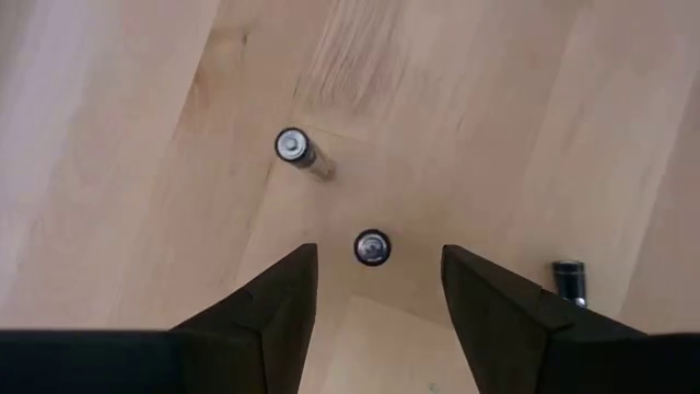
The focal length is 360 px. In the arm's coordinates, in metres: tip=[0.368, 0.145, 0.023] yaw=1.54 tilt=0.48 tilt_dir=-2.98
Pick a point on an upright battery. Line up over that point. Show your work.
Upright battery: at (372, 248)
Going straight down, the gripper lands at: (385, 262)
Gap right in the picture: about -0.003 m
Gap up in the picture: about 0.005 m
Picture right, in the arm's axes = (cos(yaw), sin(yaw)) = (cos(1.54), sin(1.54)) = (0.031, 1.000)
Picture up, in the arm's axes = (-sin(yaw), cos(yaw)) = (-1.000, 0.031)
Move = gap right * picture right + gap up * picture up = -0.003 * (0.031, 1.000) + 0.005 * (-1.000, 0.031) = (-0.005, -0.003) m
New position = tip + move = (0.368, 0.145) + (-0.005, -0.003) = (0.363, 0.142) m
Distance to move = sqrt((-0.005)^2 + (-0.003)^2) = 0.006 m
Already lined up (within 0.02 m)? 0.006 < 0.02, so yes
